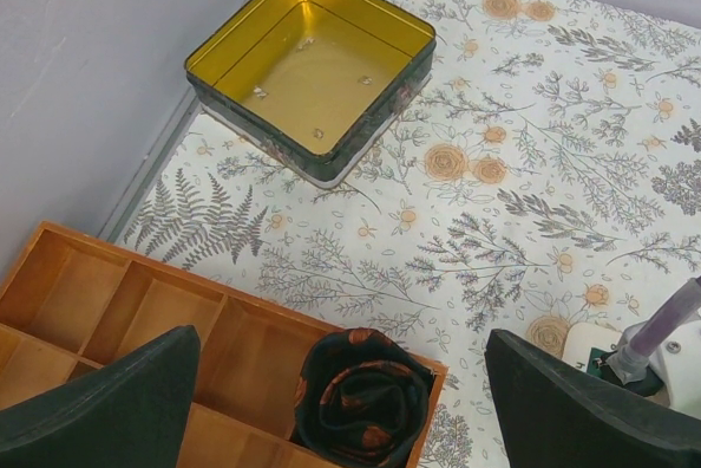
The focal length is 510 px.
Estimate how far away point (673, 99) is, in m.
0.480
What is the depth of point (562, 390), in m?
0.097
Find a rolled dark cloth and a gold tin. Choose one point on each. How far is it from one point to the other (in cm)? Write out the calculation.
Rolled dark cloth: pixel (365, 395), depth ~ 34.8 cm
Gold tin: pixel (368, 135), depth ~ 45.9 cm
Offset across the image ~ 20.9 cm
Depth offset = 45.9 - 34.8 = 11.1 cm
Distance = sqrt(offset across the image**2 + depth offset**2) = sqrt(20.9**2 + 11.1**2) = 23.7 cm
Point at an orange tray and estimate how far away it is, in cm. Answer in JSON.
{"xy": [85, 306], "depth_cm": 42.7}
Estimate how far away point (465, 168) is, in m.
0.465
